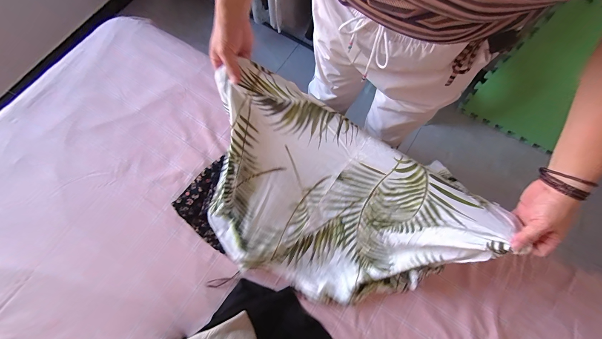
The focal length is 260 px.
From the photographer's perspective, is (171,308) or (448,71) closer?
(448,71)

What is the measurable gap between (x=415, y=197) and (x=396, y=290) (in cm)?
26.7

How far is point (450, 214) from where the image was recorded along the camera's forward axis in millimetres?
477

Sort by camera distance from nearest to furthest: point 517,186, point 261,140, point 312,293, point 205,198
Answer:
point 261,140, point 312,293, point 205,198, point 517,186

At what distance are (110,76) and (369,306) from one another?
1.016 m

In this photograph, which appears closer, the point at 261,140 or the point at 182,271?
the point at 261,140

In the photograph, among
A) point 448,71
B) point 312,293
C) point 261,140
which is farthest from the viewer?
point 312,293

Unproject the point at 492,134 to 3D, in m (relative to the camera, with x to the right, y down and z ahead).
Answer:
(0.935, -0.172, 1.266)

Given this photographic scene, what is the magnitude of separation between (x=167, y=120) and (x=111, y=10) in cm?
124.9

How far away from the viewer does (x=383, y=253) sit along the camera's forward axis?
60.7 cm

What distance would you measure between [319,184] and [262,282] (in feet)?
0.961

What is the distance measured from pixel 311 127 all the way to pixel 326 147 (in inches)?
2.02

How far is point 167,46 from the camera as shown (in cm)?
87.9

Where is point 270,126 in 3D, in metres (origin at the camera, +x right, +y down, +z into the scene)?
(-0.062, -0.088, 0.526)

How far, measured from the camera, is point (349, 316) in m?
0.623

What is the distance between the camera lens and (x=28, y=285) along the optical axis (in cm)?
63.6

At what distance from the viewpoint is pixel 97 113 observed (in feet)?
2.552

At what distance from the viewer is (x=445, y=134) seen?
131.5 centimetres

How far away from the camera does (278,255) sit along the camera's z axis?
2.080ft

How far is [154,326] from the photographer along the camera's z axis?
2.005ft

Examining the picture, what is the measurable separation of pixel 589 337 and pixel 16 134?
1609mm

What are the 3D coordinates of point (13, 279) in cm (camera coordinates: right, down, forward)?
(-70.6, 27.0, 63.7)

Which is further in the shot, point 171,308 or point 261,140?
point 171,308
